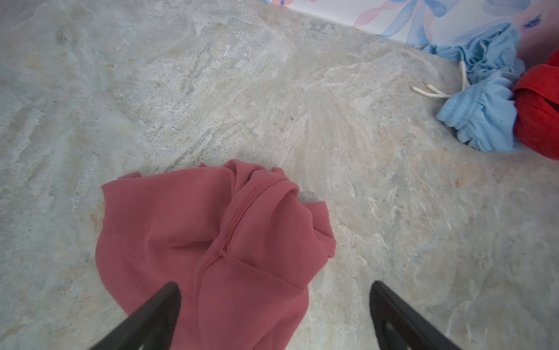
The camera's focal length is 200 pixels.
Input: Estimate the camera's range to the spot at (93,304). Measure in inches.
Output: about 7.8 inches
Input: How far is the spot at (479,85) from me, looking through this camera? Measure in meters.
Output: about 0.352 meters
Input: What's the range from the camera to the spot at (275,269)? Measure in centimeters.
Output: about 15.7 centimeters
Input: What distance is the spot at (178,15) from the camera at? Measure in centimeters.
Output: about 31.5 centimeters
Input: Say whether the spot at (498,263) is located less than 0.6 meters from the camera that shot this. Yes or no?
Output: yes
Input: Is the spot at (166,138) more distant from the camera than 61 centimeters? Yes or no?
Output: no
